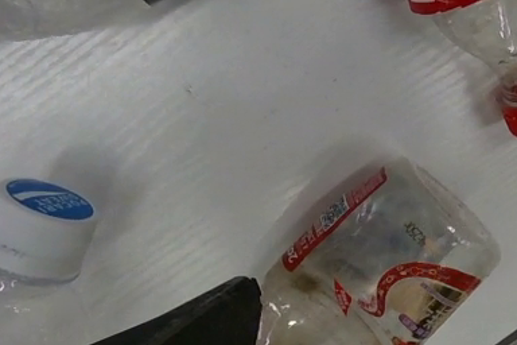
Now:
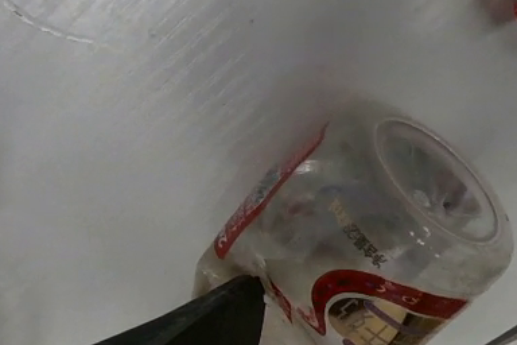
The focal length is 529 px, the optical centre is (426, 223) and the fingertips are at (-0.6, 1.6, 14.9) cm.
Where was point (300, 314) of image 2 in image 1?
[360, 304]
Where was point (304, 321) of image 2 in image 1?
[362, 309]
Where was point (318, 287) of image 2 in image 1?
[384, 279]
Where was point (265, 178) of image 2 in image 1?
[330, 210]
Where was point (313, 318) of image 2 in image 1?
[373, 305]
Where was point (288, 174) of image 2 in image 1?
[358, 203]
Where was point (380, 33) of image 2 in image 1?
[415, 122]
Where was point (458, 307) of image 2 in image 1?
[473, 284]
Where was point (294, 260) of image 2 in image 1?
[366, 260]
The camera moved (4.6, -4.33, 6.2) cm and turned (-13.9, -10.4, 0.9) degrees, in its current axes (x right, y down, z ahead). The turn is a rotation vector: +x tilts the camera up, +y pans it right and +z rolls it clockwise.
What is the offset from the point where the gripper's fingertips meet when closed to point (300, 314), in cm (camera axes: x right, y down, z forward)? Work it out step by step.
Match in image 1: (360, 304)
Lens distortion: small
Corrected for the turn = (360, 304) rotated by (13.9, 10.4, -0.9) degrees = (457, 175)
Parallax in x = 457 − 300 = 157 px
Pixels from centre = 457 − 426 = 31 px
Depth = (focal length × move right − pixels from centre × move ahead) / parallax = (529 × 4.6 − 31 × 6.2) / 157 = (2433.4 − 192.2) / 157 = 2241.2 / 157 = 14.3 cm
Right of the camera = (x − centre x) × depth / focal length = (300 − 426) × 14.3 / 529 = -3.4 cm
Down from the camera = (y − centre y) × depth / focal length = (314 − 223) × 14.3 / 529 = 2.5 cm
From the fingertips = (right, down, depth) − fingertips = (-3.4, 2.5, 14.3) − (-0.6, 1.6, 14.9) = (-2.8, 0.9, -0.6) cm
Is that point where the fingertips would close? maybe
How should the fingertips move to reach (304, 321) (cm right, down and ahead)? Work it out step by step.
Match in image 1: (362, 309)
Lens distortion: small
Corrected for the turn = (362, 309) rotated by (13.9, 10.4, -0.9) degrees = (459, 180)
Parallax in x = 459 − 304 = 155 px
Pixels from centre = 459 − 426 = 33 px
Depth = (focal length × move right − pixels from centre × move ahead) / parallax = (529 × 4.6 − 33 × 6.2) / 155 = (2433.4 − 204.6) / 155 = 2228.8 / 155 = 14.4 cm
Right of the camera = (x − centre x) × depth / focal length = (304 − 426) × 14.4 / 529 = -3.3 cm
Down from the camera = (y − centre y) × depth / focal length = (321 − 223) × 14.4 / 529 = 2.7 cm
From the fingertips = (right, down, depth) − fingertips = (-3.3, 2.7, 14.4) − (-0.6, 1.6, 14.9) = (-2.7, 1.1, -0.5) cm
Is that point where the fingertips would close? maybe
